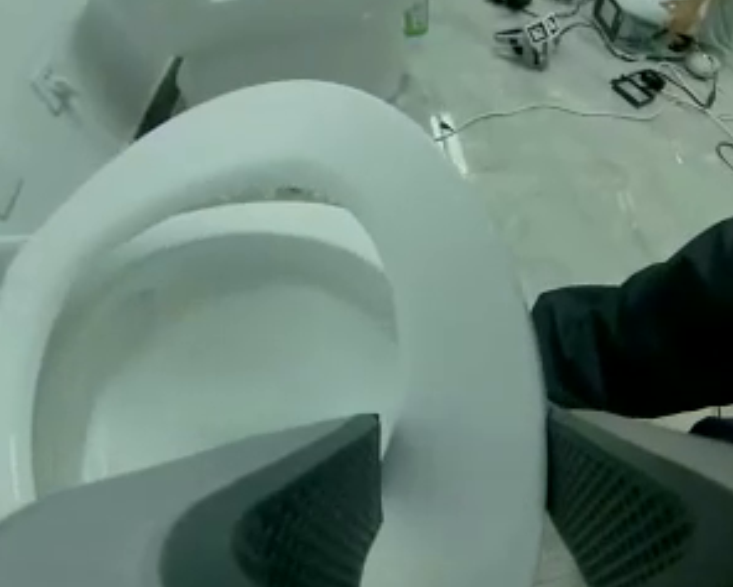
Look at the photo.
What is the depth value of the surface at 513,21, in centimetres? 103.6 centimetres, roughly.
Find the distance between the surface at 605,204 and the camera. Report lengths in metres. Maybe 0.705 metres.
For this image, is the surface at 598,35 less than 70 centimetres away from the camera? no
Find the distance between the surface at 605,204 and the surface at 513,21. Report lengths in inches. Just about 33.2 inches.
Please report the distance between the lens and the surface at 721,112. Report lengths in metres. 0.740 metres from the camera.
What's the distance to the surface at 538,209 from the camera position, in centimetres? It's roughly 73.0 centimetres from the lens.
